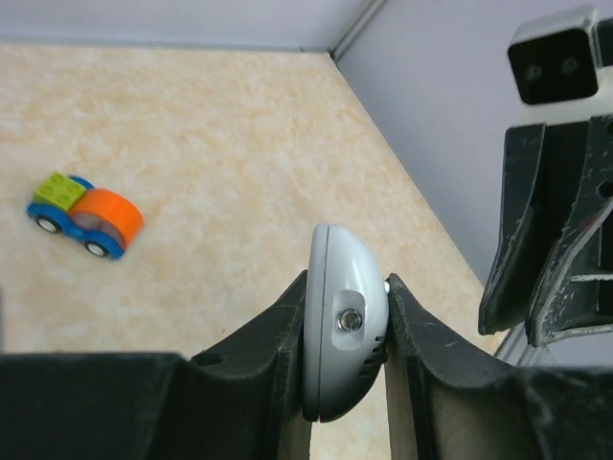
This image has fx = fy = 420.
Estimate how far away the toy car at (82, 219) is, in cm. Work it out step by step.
True span ≈ 5.6 cm
Opposite edges: (74, 238), (98, 188)
Apparent span = sqrt((98 - 74)^2 + (238 - 188)^2) = 55 px
Depth = focal length * true span / apparent span = 420 * 5.6 / 55 = 42.8 cm
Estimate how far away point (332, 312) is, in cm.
9.1
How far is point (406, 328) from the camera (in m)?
0.098
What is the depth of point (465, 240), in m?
0.875
